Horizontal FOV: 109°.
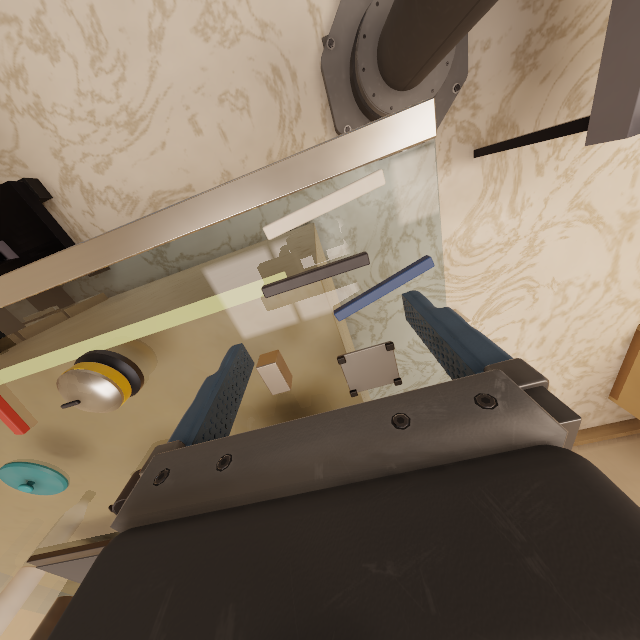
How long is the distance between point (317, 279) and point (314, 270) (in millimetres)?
11

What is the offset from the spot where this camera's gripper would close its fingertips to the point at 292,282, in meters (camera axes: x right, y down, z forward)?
(-0.034, -0.051, 0.107)

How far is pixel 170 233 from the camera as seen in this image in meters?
0.24

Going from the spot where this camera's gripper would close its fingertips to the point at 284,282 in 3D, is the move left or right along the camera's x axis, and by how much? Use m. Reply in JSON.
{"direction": "left", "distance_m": 0.043}

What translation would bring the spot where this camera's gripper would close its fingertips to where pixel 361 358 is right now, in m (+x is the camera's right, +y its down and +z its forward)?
(0.058, 0.048, 0.170)

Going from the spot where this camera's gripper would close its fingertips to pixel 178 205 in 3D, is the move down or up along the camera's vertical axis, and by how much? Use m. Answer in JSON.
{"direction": "up", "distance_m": 0.123}

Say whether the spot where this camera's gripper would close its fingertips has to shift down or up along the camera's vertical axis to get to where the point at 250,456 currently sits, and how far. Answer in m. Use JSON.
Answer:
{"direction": "down", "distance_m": 0.031}

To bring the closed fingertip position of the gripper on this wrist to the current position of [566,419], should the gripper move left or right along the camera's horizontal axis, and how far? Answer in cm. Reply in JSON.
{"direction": "right", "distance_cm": 6.1}

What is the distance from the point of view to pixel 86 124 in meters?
0.80

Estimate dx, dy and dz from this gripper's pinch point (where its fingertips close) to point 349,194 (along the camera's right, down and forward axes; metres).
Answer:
(0.027, -0.131, 0.066)

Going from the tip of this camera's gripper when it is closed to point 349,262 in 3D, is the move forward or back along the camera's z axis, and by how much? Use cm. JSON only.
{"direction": "forward", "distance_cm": 9.8}

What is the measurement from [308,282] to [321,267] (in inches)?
0.90

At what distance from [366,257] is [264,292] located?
0.408 ft

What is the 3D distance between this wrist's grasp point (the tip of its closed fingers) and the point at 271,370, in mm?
171

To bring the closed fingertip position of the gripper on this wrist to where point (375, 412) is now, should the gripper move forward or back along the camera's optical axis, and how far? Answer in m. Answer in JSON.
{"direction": "back", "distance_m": 0.093}

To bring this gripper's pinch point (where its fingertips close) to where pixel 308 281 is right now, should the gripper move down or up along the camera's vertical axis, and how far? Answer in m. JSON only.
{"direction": "up", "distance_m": 0.052}

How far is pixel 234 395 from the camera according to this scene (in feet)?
0.42

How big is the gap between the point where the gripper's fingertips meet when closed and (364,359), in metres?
0.19

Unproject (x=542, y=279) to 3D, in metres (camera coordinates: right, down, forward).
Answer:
(1.120, -0.204, 1.132)

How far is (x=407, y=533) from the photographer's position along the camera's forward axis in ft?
0.13
